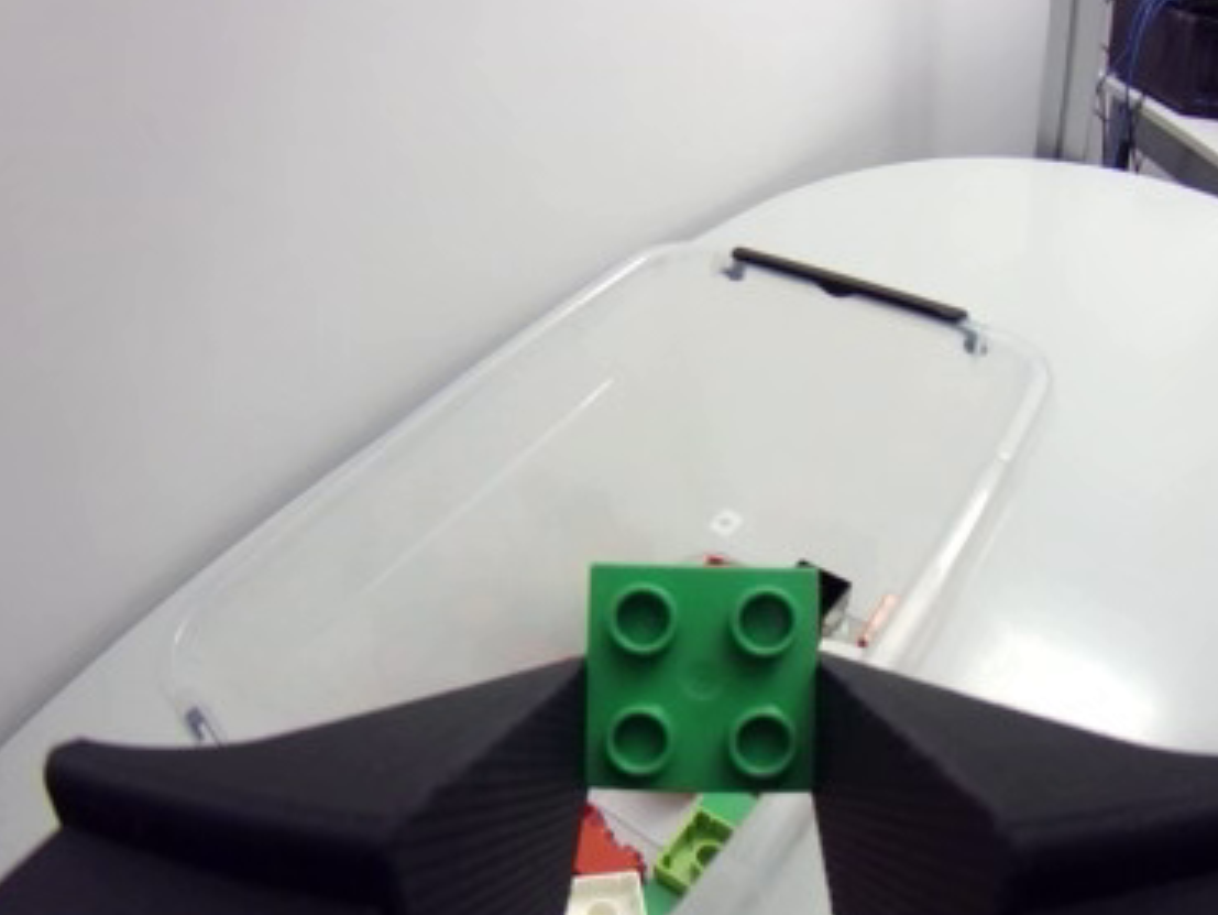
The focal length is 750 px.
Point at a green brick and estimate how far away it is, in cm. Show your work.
Position in the image: (704, 629)
Opposite edges: (699, 791), (704, 570)
Span in pixels = sqrt((704 - 699)^2 + (791 - 570)^2) = 221 px
Actual span ≈ 3.0 cm
Depth = focal length * actual span / span in pixels = 750 * 3.0 / 221 = 10.2 cm
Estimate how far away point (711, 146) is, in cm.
69.9
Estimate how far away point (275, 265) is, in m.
0.43
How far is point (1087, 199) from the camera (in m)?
0.75
